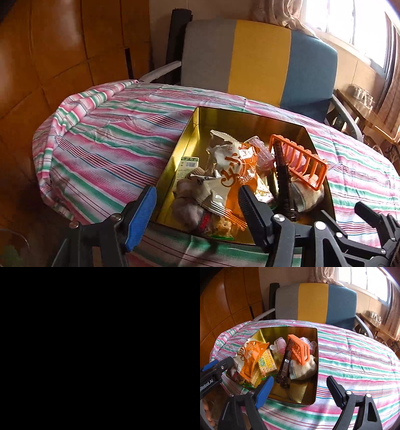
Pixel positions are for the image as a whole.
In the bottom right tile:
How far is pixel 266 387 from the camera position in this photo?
8.3 cm

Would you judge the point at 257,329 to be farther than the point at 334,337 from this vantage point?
Yes

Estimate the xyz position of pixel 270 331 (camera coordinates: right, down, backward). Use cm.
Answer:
(-14.0, -11.1, -33.5)

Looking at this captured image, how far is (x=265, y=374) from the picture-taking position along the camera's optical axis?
0.177 meters

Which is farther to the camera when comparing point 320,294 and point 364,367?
point 320,294

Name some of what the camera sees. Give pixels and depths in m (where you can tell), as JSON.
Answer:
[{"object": "cracker pack", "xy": [266, 362], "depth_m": 0.201}, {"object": "folded cloth", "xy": [303, 368], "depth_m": 0.174}, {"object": "black comb", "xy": [285, 365], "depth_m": 0.186}, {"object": "side table", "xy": [375, 322]}, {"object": "orange snack bag", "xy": [249, 357], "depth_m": 0.157}, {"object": "gold tin box", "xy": [315, 367], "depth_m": 0.180}]

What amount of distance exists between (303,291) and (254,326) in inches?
28.61

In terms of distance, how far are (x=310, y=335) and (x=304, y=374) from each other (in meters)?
0.193

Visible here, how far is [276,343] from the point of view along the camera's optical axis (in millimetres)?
261

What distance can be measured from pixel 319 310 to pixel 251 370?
93.1 cm

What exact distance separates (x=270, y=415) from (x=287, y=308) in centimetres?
110.4

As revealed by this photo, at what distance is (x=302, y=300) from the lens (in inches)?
31.05

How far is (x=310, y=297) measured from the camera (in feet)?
2.421

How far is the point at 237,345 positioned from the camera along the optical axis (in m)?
0.341

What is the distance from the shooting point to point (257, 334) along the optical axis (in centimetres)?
31.0

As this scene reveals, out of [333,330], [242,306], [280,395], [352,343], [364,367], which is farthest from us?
[242,306]

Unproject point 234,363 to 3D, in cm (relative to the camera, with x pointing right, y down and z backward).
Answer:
(-17.3, 2.1, -15.1)

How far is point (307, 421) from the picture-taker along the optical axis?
0.125 m
